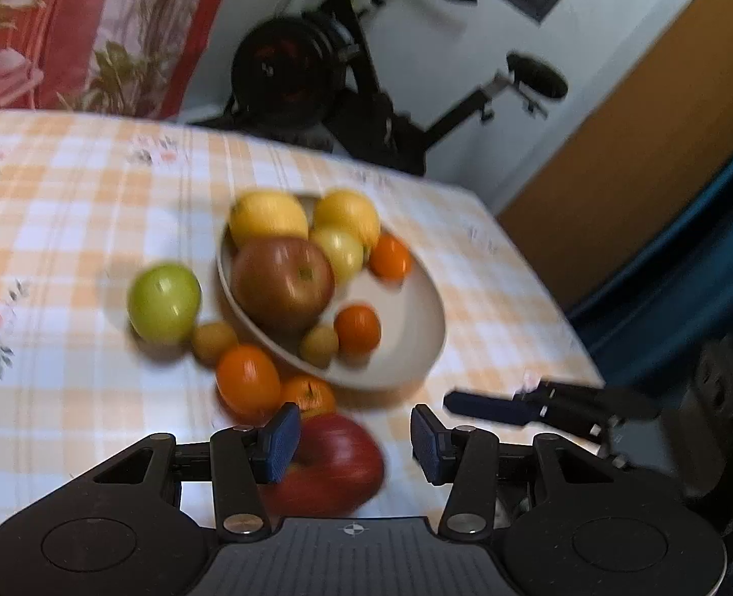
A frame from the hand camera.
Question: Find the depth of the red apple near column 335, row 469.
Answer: Approximately 14.0 centimetres

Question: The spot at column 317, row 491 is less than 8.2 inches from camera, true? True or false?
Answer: True

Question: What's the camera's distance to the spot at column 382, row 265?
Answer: Approximately 33.4 centimetres

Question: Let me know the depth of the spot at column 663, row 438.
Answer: Approximately 15.6 centimetres

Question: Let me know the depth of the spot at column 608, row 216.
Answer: Approximately 76.0 centimetres

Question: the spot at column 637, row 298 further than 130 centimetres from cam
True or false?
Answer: False

